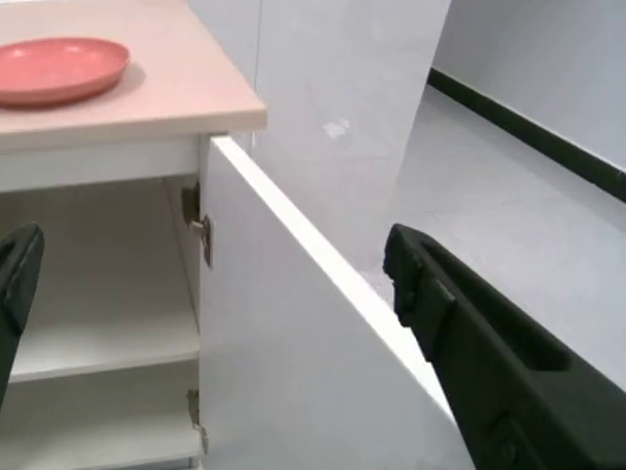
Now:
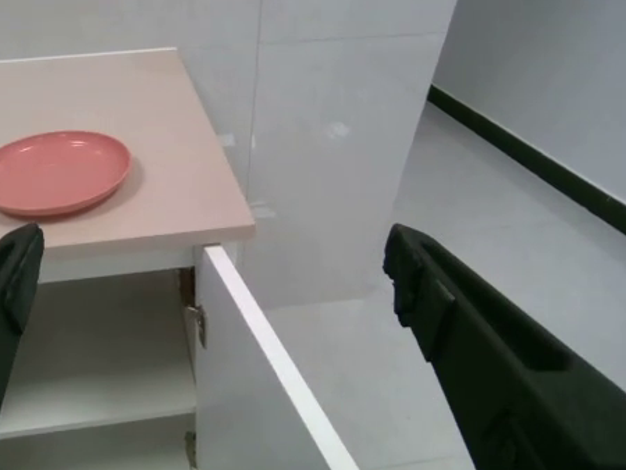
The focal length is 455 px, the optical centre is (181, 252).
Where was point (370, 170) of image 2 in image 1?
[375, 134]
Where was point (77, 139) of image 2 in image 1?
[72, 47]
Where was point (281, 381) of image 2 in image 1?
[303, 243]
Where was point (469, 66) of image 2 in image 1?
[470, 46]
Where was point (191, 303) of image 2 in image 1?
[195, 218]
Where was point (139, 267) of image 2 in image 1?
[139, 165]
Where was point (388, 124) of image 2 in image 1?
[394, 83]
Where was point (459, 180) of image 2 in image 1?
[463, 158]
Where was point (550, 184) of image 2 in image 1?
[555, 161]
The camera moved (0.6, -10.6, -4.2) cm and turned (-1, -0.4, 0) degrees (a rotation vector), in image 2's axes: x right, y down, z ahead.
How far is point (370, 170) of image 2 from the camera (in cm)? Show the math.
Match in image 1: (375, 134)
Lens distortion: small
With the camera's turn undone = (375, 134) rotated by (1, 0.4, 0) degrees = (380, 125)
Shift in y = 125 - 170 = -45 px
Pixels from centre = 125 - 252 = -127 px
Depth = (focal length * move down - pixels from centre * move ahead) / shift = (455 * (-10.6) - (-127) * (-4.2)) / (-45) = (-4823 - 533.4) / (-45) = -5356.4 / (-45) = 119.0 cm
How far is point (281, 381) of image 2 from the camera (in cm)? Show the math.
Match in image 1: (303, 243)
Lens distortion: small
With the camera's turn undone = (303, 243) rotated by (1, 0.4, 0) degrees = (306, 235)
Shift in y = 235 - 381 = -146 px
Pixels from centre = 235 - 252 = -17 px
Depth = (focal length * move down - pixels from centre * move ahead) / shift = (455 * (-10.6) - (-17) * (-4.2)) / (-146) = (-4823 - 71.4) / (-146) = -4894.4 / (-146) = 33.5 cm
